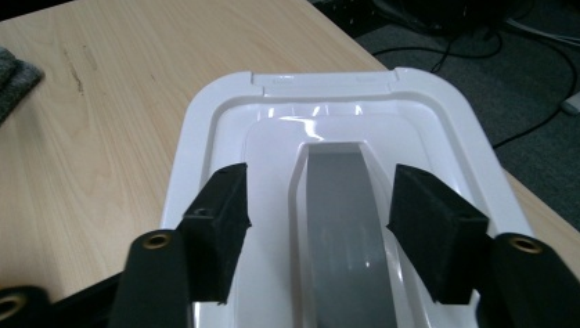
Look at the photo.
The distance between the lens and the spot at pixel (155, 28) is 16.7in.
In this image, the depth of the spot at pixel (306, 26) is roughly 16.8in.
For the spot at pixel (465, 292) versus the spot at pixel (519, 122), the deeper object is the spot at pixel (519, 122).
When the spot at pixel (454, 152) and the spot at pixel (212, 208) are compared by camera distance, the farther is the spot at pixel (454, 152).
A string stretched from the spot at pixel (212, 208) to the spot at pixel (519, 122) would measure 58.0in.
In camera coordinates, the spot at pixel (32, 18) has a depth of 17.0in.
